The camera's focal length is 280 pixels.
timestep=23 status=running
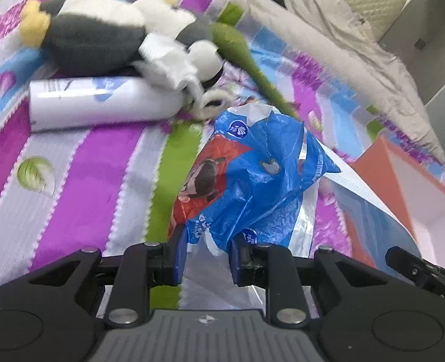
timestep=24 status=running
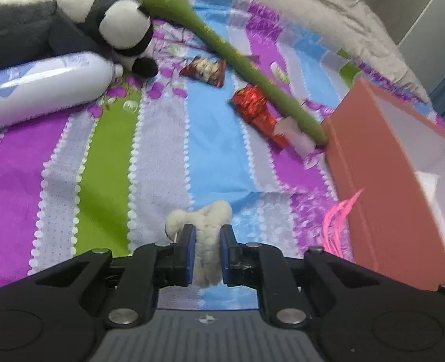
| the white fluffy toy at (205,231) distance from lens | 14.5 cm |
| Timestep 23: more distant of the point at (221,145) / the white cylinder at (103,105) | the white cylinder at (103,105) |
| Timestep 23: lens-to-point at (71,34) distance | 28.0 cm |
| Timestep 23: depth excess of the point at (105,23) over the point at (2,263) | 12.2 cm |
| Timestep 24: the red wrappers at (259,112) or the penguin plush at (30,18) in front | the penguin plush |
